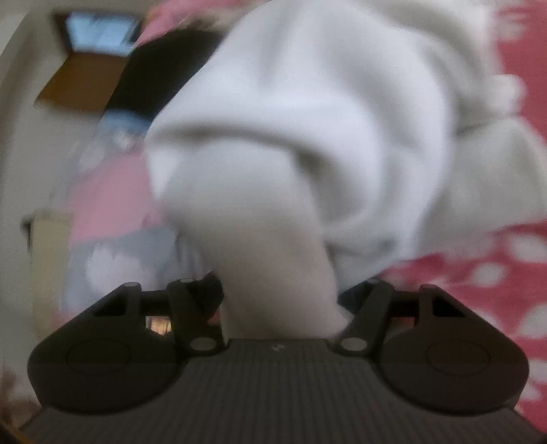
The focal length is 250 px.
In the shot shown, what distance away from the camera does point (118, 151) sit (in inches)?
18.04

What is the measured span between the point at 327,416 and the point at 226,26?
52.2 centimetres

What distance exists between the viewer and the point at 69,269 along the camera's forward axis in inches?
14.55

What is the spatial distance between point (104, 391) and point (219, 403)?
0.026 meters

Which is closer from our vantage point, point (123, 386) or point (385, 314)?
point (123, 386)

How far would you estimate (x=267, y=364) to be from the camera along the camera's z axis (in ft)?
0.169

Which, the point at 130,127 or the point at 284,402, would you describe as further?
the point at 130,127

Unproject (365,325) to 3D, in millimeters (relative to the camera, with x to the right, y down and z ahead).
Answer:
(25, 31, 66)

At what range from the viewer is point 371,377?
0.045 meters

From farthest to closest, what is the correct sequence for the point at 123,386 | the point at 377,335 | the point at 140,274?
the point at 140,274, the point at 377,335, the point at 123,386

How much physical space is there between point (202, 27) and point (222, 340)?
52.5 centimetres

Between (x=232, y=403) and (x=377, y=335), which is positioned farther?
(x=377, y=335)

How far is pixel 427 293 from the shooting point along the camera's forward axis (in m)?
0.080

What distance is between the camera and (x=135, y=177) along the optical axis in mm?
446

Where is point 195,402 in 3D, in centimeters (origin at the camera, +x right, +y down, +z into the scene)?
(-1.6, 3.6, 3.8)

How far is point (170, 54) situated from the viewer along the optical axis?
0.387m

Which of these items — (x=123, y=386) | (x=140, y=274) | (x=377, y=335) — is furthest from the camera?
(x=140, y=274)

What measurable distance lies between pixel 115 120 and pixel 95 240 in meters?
0.250

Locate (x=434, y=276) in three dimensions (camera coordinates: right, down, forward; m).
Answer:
(0.083, 0.031, 0.115)

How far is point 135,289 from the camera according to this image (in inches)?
3.26

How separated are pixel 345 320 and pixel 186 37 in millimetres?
524

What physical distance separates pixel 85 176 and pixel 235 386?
591 mm

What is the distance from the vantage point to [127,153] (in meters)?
0.457
